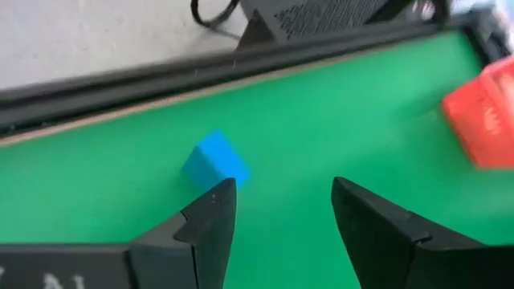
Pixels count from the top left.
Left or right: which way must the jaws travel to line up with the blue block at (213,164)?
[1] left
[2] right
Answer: 1
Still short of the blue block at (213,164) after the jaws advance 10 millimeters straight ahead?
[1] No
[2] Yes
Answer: 2
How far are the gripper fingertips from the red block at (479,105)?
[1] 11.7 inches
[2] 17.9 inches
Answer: 1
